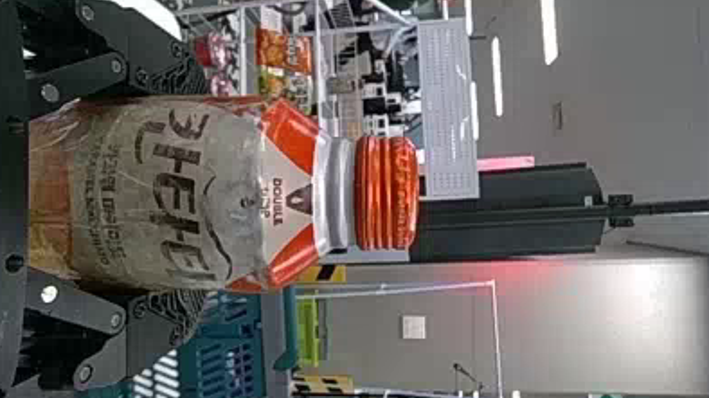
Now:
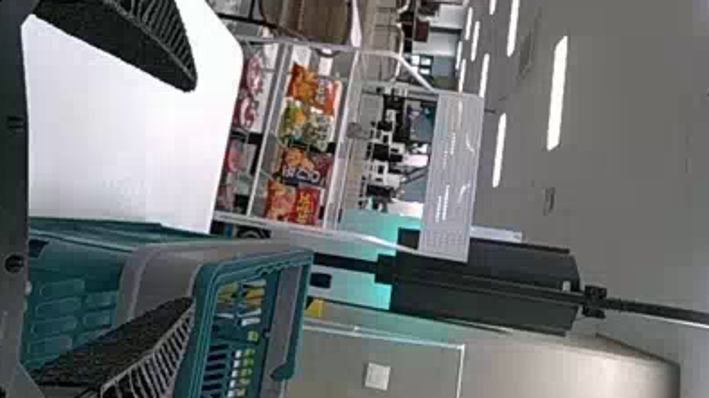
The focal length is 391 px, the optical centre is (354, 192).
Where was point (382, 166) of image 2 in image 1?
[382, 120]
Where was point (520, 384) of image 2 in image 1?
[557, 306]
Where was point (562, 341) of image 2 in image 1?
[592, 256]
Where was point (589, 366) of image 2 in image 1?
[624, 274]
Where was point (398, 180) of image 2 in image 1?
[401, 131]
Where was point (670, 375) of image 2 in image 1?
[708, 267]
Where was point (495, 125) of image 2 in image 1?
[489, 52]
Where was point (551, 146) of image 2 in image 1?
[550, 59]
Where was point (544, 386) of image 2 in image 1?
[581, 303]
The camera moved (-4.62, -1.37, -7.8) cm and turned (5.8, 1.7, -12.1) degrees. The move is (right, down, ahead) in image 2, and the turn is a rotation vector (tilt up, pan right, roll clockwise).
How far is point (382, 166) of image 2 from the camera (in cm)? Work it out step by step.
In image 1: (382, 120)
Lens distortion: small
Corrected for the turn = (382, 120) rotated by (-5.8, -1.7, 12.1) degrees = (380, 166)
Parallax in x = 380 - 382 = -2 px, too small to triangulate
Depth by eye ≈ 740.3 cm
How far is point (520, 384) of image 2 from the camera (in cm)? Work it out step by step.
In image 1: (557, 306)
Lens distortion: small
Corrected for the turn = (557, 306) rotated by (-5.8, -1.7, 12.1) degrees = (517, 389)
Parallax in y = 389 - 384 = 5 px, too small to triangulate
Depth by eye ≈ 207.8 cm
